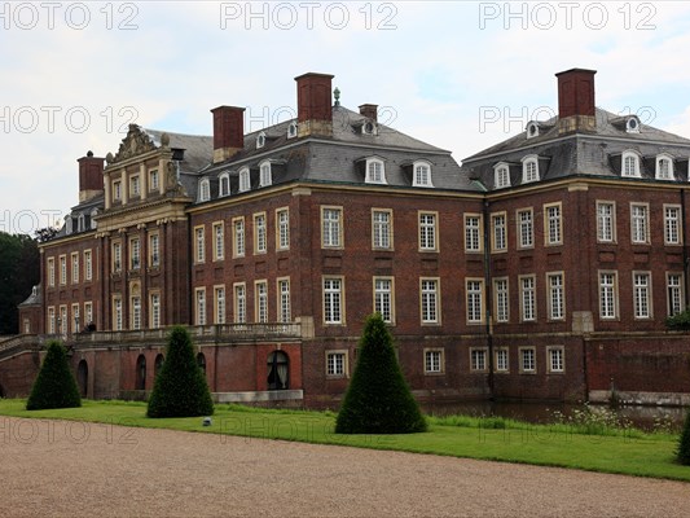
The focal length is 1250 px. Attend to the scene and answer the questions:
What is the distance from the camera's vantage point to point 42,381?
3439 cm

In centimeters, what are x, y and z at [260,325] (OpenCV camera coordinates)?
(-284, 225, 4210)

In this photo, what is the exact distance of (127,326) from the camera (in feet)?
175

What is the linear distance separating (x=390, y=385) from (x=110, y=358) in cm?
2798

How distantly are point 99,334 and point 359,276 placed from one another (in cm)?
1219

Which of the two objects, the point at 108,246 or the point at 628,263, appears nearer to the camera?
the point at 628,263

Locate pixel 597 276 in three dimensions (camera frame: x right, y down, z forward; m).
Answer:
(8.67, 0.60, 42.77)

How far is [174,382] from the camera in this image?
29475 mm

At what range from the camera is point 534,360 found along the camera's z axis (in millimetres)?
44302

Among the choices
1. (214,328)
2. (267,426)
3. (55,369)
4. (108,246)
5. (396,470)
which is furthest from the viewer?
(108,246)

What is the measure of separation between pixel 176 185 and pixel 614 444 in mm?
32437

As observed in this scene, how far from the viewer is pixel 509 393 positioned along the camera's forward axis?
4533 centimetres

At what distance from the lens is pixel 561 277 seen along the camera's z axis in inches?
1705

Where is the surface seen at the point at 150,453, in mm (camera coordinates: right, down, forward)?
(-3166, 3176, 20302)

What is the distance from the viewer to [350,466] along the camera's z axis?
58.1ft

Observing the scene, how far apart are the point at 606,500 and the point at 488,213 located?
108 ft

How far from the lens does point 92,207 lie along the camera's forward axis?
2399 inches

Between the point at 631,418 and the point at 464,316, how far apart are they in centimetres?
1427

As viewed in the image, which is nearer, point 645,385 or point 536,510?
point 536,510

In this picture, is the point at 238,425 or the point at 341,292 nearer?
the point at 238,425

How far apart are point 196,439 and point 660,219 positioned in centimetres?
2631

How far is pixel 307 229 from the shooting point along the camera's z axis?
42940 millimetres

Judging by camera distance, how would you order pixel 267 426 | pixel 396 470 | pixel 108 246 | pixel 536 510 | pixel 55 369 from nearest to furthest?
1. pixel 536 510
2. pixel 396 470
3. pixel 267 426
4. pixel 55 369
5. pixel 108 246
